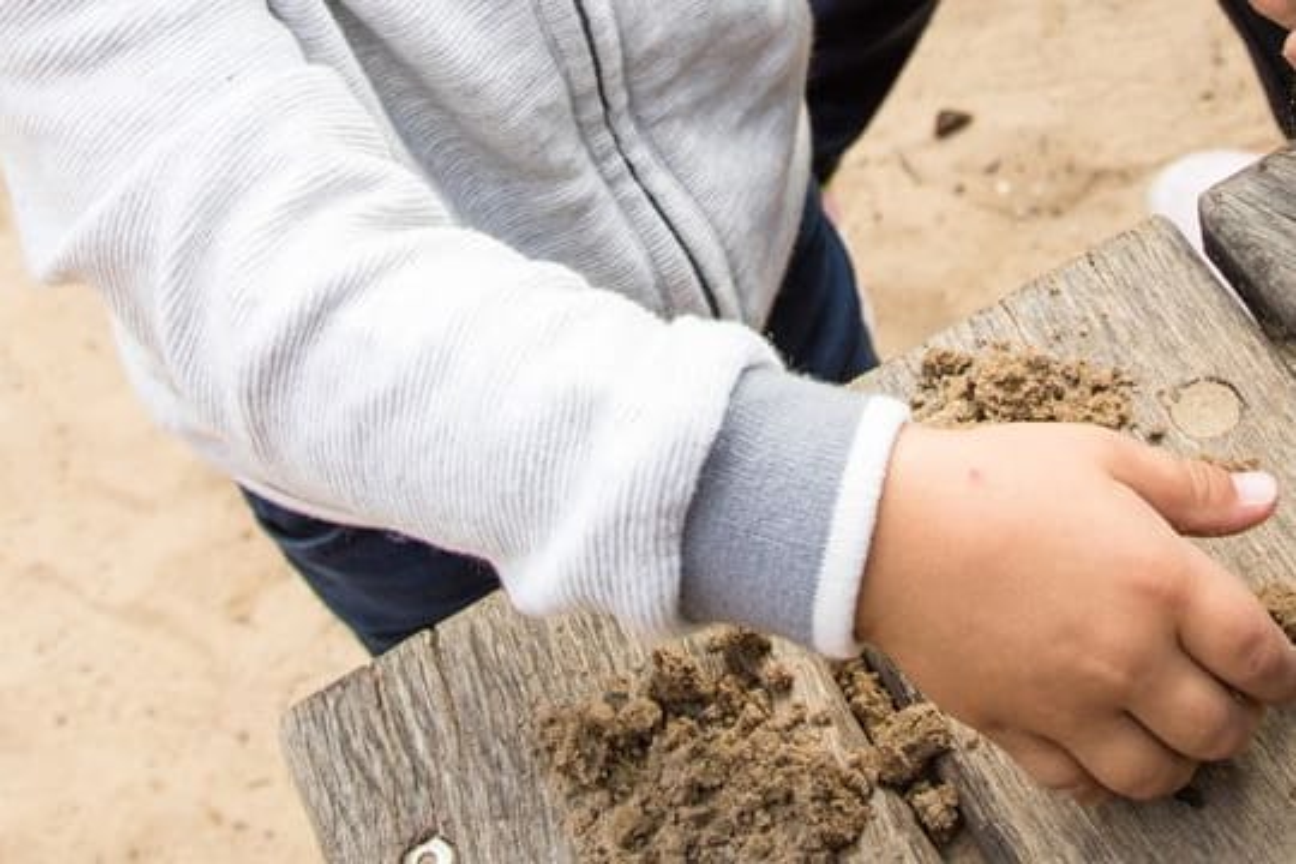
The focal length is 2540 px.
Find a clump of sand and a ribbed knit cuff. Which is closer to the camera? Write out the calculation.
Clump of sand: pixel (1018, 390), depth ≈ 66.7 cm
Ribbed knit cuff: pixel (788, 510), depth ≈ 57.9 cm
Compare the depths: 57.9 < 66.7
Answer: ribbed knit cuff
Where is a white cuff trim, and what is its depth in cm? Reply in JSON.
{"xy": [855, 526], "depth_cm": 57.7}
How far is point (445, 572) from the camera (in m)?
0.844
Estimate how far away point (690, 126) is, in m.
0.792
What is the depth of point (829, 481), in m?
0.580
